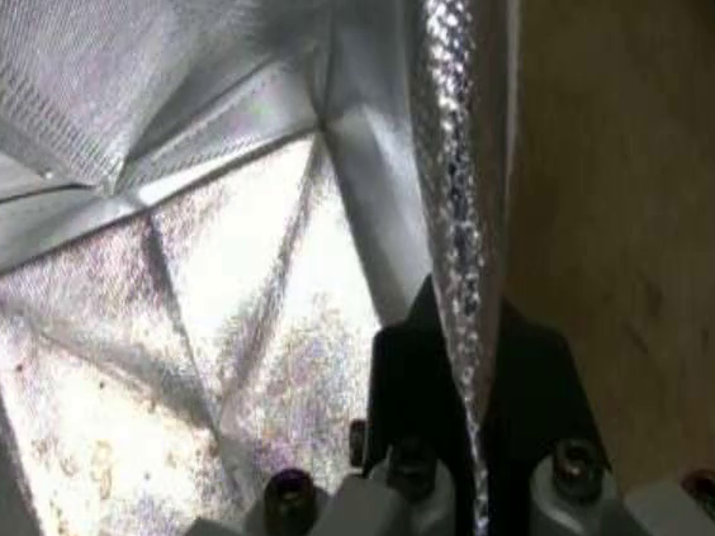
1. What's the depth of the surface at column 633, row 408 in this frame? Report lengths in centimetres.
66.3
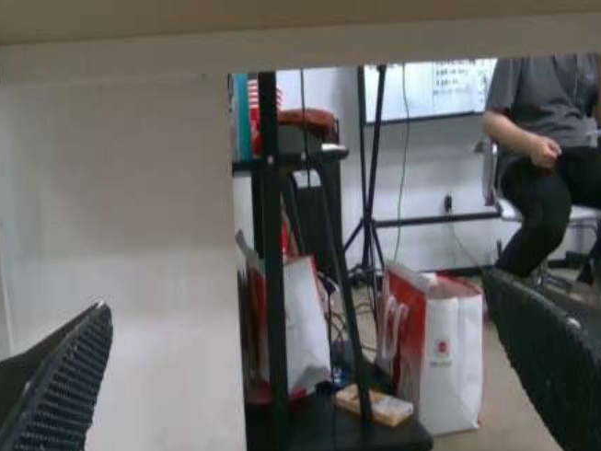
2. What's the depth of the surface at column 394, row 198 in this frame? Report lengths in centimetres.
305.5
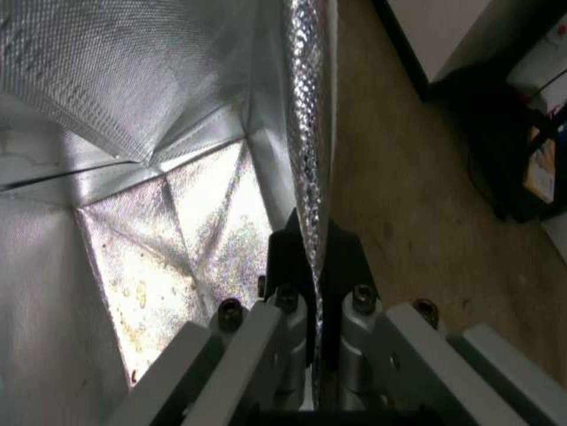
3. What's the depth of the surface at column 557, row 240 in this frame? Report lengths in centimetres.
90.1
